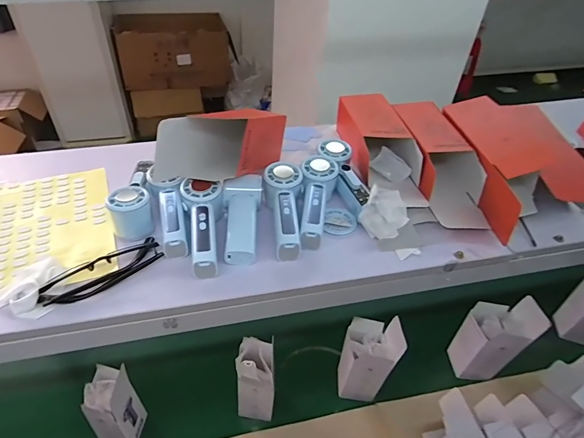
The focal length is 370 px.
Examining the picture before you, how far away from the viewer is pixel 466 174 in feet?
2.044

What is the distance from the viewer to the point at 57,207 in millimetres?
540

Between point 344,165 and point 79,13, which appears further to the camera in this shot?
point 79,13

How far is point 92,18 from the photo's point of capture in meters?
2.173

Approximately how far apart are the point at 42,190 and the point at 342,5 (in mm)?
1002

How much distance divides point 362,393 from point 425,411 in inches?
5.44

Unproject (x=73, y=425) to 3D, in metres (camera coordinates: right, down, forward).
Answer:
(-0.488, 0.463, 0.785)

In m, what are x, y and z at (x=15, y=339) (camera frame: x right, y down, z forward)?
(-0.314, 0.137, 0.391)

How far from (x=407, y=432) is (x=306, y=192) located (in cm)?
56.9

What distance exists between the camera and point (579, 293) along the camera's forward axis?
0.920 metres

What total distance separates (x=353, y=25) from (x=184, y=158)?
94.6 cm

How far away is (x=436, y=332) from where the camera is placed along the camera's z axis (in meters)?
0.956

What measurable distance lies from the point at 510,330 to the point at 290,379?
1.522ft

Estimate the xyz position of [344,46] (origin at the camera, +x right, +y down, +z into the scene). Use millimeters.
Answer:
(175, -589, 1288)

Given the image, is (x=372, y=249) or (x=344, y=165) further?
(x=344, y=165)

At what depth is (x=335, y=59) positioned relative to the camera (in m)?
1.355

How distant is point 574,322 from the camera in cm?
93.7

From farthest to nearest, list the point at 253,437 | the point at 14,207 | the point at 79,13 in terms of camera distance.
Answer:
the point at 79,13
the point at 253,437
the point at 14,207

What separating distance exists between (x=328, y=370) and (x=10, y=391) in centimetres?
70.1

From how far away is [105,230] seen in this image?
0.518m

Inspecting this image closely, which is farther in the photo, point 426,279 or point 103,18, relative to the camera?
point 103,18

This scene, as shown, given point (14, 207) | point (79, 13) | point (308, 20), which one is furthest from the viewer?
point (79, 13)

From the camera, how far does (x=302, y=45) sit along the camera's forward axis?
1731mm
